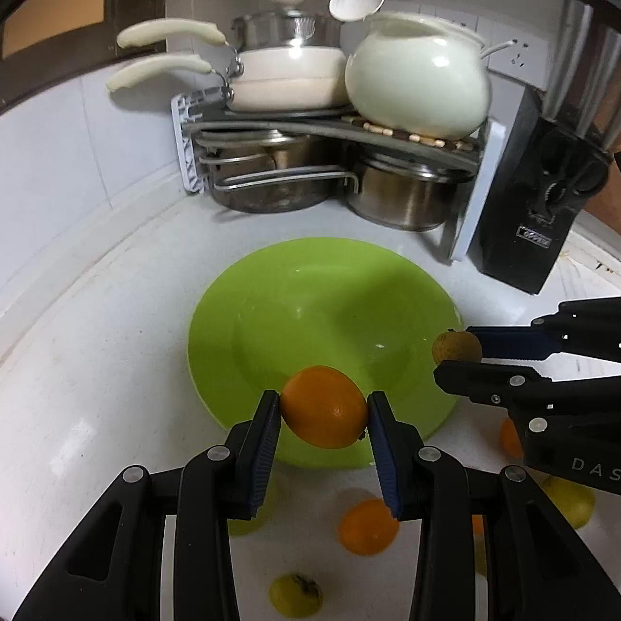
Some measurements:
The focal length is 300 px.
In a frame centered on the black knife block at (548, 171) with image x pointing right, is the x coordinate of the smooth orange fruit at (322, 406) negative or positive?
negative
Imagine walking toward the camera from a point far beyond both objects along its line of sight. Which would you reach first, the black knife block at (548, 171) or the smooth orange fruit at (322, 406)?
the black knife block
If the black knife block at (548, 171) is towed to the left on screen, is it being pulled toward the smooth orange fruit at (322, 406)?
yes
